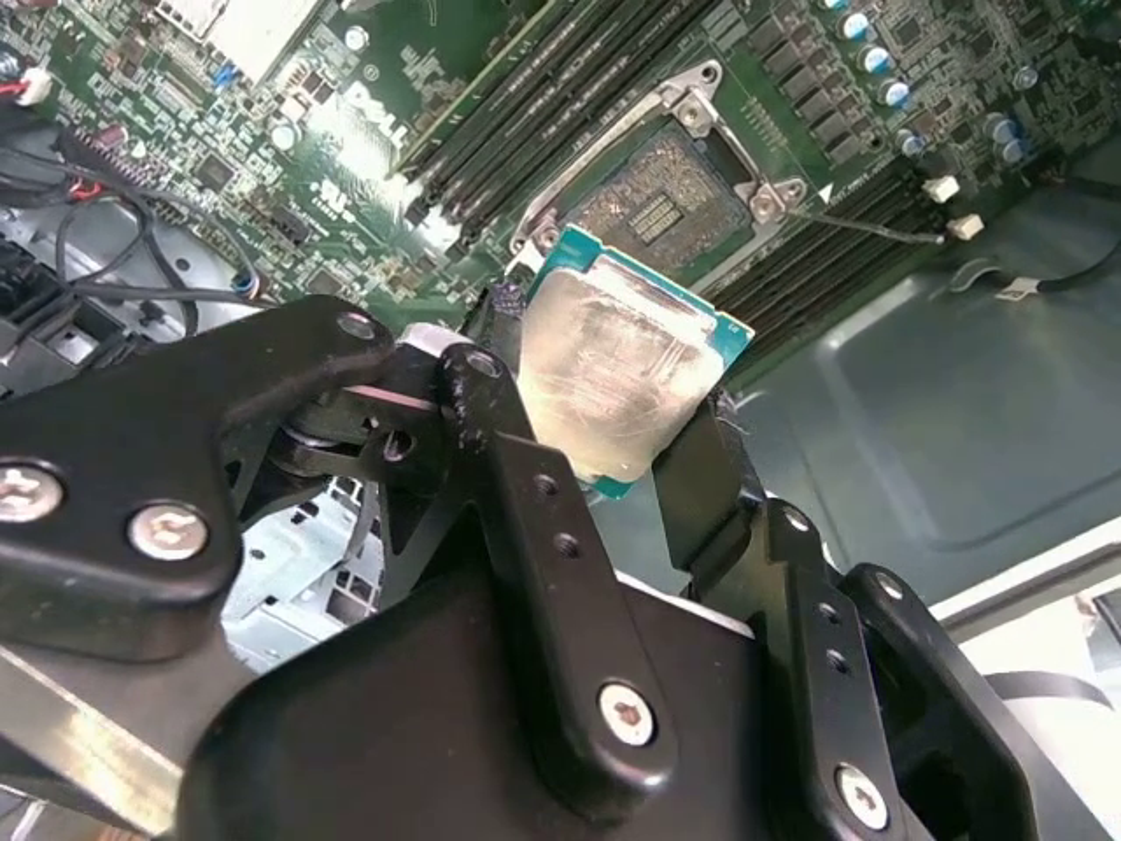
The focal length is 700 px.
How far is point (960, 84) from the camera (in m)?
0.245
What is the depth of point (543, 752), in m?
0.061
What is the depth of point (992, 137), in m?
0.254
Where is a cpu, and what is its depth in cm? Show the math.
Pixel: (622, 375)
Endpoints: (522, 320), (689, 419)
Span in the image = √((689 - 522)² + (419 - 320)²) = 194 px
Real span ≈ 4.1 cm
Depth = focal length · real span / span in the image = 700 · 4.1 / 194 = 14.8 cm
